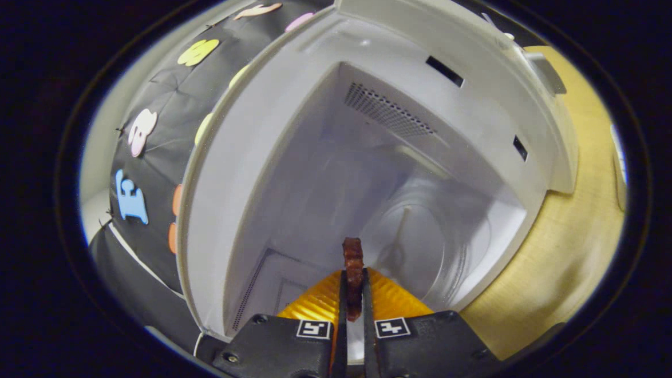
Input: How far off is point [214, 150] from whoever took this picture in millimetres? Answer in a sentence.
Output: Its depth is about 62 millimetres.
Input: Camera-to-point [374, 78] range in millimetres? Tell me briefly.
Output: Roughly 72 millimetres.
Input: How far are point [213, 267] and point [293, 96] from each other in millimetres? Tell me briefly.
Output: Around 102 millimetres.
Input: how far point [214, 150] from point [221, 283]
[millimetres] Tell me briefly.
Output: Around 83 millimetres, point to point.
